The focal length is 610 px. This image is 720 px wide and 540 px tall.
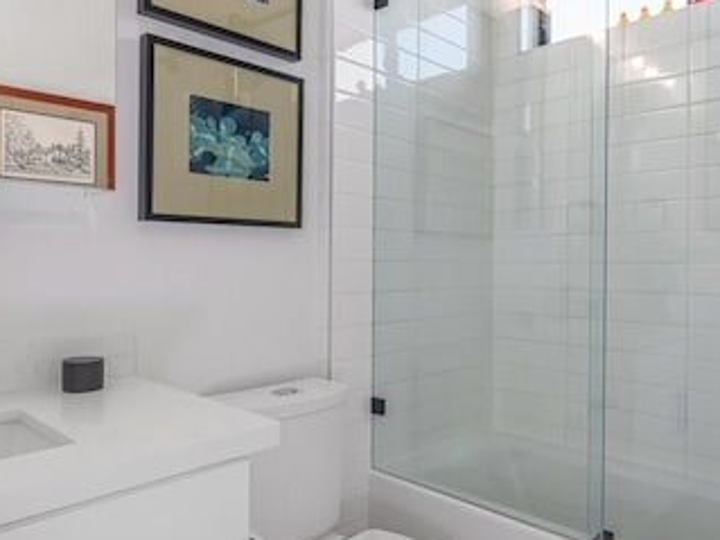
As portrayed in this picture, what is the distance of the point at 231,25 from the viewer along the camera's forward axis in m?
1.56

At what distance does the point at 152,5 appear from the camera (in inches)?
54.7

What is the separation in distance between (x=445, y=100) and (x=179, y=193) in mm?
1096

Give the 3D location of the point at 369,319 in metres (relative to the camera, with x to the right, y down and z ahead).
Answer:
(0.03, 0.16, 1.97)

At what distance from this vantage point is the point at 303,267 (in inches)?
70.5

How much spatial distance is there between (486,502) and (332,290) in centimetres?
75

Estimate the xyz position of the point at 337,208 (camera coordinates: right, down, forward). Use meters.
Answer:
(-0.07, -0.19, 1.86)

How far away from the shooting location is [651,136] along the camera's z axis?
1.96 metres

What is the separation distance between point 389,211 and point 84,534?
144 centimetres

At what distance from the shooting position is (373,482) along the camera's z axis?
6.28ft

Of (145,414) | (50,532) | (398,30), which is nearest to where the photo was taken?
(50,532)

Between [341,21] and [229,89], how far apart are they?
51cm

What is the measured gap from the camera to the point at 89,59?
1.23 metres

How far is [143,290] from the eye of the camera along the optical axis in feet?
4.62

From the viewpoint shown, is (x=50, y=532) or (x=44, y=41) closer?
(x=50, y=532)

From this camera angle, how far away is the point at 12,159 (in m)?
1.12

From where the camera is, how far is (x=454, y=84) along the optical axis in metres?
2.16

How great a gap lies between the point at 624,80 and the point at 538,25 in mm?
384

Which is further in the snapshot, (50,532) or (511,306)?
(511,306)

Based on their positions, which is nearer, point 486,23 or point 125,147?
point 125,147

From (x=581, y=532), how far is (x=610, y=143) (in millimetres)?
1184

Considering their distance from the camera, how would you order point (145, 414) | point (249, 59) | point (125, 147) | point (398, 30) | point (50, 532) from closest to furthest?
point (50, 532) → point (145, 414) → point (125, 147) → point (249, 59) → point (398, 30)

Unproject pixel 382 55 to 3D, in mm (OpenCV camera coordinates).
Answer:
(76, -708, 1987)
